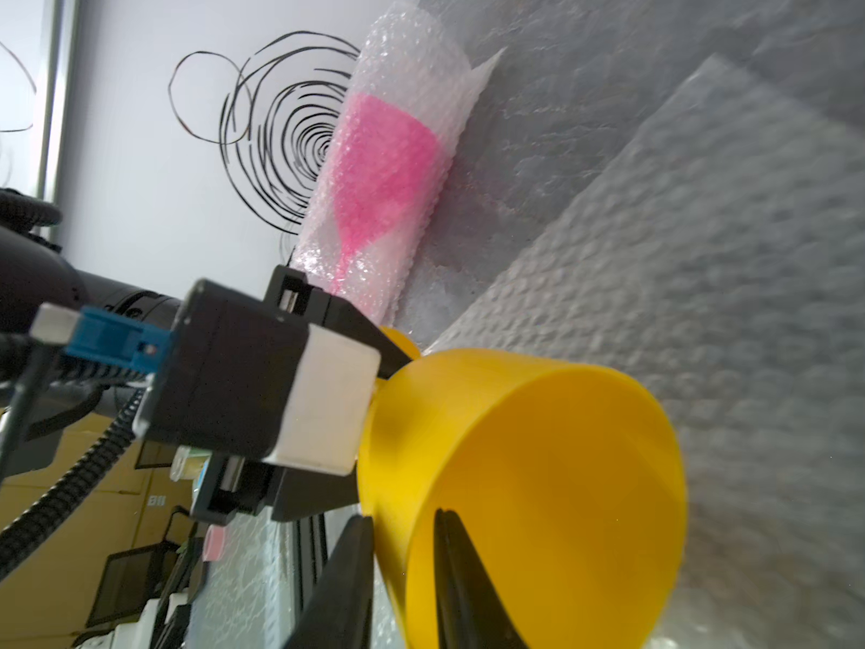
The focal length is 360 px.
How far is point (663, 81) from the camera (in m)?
0.168
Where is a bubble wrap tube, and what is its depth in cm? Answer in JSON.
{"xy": [414, 88], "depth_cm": 27.0}
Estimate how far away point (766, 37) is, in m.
0.138
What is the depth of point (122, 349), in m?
0.080
